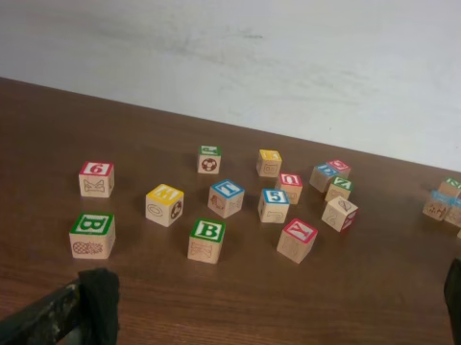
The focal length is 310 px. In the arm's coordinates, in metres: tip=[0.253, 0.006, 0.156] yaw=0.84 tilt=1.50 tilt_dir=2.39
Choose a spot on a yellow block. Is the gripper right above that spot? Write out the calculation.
Yellow block: at (166, 195)
Going straight down, the gripper lands: below the picture
Offset right in the picture ≈ -0.088 m
Offset up in the picture ≈ 0.218 m
Picture right, in the arm's axes = (cos(yaw), sin(yaw)) = (cos(0.84), sin(0.84)) = (0.667, 0.745)
Picture up, in the arm's axes = (-sin(yaw), cos(yaw)) = (-0.745, 0.667)
Move = offset right * picture right + offset up * picture up = -0.088 * (0.667, 0.745) + 0.218 * (-0.745, 0.667) = (-0.221, 0.080) m
Target = tip + move = (0.253, 0.006) + (-0.221, 0.080) = (0.032, 0.086) m
Distance to move = sqrt((-0.221)^2 + 0.080^2) = 0.235 m
Lined up (within 0.02 m)? 0.235 >= 0.02, so no
